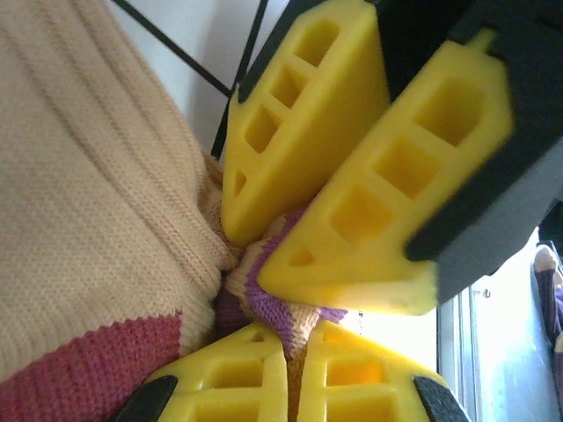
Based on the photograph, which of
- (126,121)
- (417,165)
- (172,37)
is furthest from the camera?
(172,37)

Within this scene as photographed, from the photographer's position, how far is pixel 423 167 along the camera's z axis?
0.061 metres

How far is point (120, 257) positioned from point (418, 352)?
19.4 cm

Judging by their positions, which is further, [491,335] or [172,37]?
[491,335]

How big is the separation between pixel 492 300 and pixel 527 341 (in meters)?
0.167

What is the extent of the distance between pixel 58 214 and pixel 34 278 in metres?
0.013

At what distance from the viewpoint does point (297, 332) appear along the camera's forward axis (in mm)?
80

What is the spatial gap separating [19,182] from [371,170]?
0.067 meters

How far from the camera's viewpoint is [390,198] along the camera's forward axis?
0.202 feet

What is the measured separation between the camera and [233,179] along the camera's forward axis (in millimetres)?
89

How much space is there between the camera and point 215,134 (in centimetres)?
11.8

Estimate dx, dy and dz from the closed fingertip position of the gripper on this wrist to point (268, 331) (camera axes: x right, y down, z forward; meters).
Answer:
(-0.004, -0.006, -0.010)

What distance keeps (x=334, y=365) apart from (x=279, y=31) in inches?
3.15

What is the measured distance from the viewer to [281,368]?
0.218 feet

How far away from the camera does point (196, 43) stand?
4.65 inches

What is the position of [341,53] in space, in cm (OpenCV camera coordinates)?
(1.3, -3.5, 7.5)

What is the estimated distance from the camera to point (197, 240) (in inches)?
3.44

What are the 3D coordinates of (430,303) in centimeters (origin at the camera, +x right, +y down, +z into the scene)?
(3.3, 2.0, 7.6)

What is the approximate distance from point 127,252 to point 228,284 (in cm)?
2.8

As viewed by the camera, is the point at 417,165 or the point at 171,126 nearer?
the point at 417,165

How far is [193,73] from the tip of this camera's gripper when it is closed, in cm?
8.9

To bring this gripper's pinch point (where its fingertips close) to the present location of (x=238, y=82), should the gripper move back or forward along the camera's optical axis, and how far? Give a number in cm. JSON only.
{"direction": "forward", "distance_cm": 3.7}

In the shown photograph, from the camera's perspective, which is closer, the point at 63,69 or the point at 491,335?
the point at 63,69

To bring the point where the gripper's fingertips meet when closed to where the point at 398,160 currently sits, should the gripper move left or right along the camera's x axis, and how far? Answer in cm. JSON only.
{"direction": "right", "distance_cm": 2.1}

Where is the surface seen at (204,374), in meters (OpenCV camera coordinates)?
(-0.014, 0.031, 0.066)

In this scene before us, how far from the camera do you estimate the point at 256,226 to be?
91 millimetres

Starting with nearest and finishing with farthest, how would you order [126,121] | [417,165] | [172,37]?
1. [417,165]
2. [126,121]
3. [172,37]
